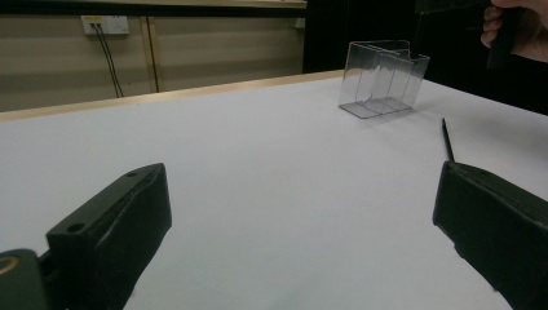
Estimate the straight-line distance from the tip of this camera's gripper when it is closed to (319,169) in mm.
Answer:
189

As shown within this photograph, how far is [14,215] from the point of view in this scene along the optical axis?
0.21m

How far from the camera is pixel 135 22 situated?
1270mm

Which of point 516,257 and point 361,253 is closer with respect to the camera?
point 516,257

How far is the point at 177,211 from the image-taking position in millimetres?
230

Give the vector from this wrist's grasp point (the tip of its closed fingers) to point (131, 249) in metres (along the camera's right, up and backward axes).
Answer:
(-0.046, -0.017, 0.044)

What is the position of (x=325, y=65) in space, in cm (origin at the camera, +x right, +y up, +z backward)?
(26.5, 45.7, -142.5)

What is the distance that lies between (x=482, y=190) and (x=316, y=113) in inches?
14.26

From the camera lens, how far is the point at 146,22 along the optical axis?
1297 millimetres

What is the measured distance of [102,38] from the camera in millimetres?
1215

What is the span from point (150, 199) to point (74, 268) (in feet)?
0.08

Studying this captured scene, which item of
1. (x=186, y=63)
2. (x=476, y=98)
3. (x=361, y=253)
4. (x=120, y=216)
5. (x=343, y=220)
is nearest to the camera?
(x=120, y=216)

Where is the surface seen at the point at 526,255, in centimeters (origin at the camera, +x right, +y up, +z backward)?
(5.7, -2.2, -6.2)

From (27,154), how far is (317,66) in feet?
4.45

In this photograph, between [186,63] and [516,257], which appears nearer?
[516,257]

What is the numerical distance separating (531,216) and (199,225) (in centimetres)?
20.0

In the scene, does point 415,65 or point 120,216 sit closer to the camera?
point 120,216

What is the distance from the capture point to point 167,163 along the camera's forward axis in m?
0.29

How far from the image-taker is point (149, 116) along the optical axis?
371mm

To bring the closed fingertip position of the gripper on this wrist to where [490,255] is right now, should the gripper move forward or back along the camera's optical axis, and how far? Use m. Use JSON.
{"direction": "back", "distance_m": 0.041}

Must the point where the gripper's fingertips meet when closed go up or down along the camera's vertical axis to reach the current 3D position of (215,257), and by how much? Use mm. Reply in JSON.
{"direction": "down", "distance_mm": 65}

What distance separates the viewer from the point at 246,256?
19.8 cm

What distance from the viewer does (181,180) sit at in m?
0.27

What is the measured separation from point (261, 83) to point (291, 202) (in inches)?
15.39

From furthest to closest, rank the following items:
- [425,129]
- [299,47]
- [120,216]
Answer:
[299,47], [425,129], [120,216]

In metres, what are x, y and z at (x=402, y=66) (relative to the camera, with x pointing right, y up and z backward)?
(0.188, 0.128, -0.403)

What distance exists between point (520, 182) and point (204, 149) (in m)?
0.35
